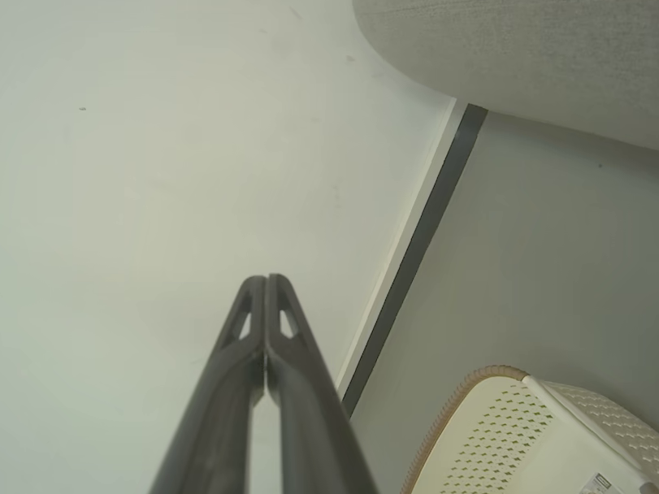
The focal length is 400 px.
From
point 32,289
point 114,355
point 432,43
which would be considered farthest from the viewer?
point 114,355

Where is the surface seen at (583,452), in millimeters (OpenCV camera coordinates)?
(279, 227, 470)

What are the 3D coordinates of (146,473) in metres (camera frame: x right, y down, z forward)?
(-0.370, 0.462, 0.773)

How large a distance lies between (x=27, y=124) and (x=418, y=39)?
18.64 inches

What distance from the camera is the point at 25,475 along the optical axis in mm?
707

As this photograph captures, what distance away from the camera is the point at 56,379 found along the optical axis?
0.636 metres

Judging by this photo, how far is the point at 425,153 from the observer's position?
0.656 m

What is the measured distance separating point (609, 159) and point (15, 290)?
0.817 meters

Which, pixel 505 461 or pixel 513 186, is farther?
pixel 513 186

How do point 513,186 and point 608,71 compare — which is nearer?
point 608,71

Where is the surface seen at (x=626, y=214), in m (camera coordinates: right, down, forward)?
(0.325, -0.035, 0.473)

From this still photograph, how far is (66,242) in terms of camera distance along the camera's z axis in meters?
0.541

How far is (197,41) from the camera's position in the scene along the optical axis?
483mm

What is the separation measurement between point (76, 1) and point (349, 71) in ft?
1.150

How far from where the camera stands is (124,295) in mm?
605

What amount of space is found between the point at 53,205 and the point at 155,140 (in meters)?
0.173

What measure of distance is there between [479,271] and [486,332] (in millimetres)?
93

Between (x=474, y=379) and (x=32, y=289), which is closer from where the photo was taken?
(x=474, y=379)

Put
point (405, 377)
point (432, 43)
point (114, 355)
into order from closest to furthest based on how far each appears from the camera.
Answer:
point (432, 43)
point (114, 355)
point (405, 377)

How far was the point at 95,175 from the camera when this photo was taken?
20.28 inches

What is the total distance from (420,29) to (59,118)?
0.440m

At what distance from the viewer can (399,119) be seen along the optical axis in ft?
2.020

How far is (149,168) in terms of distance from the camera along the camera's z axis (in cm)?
53.3
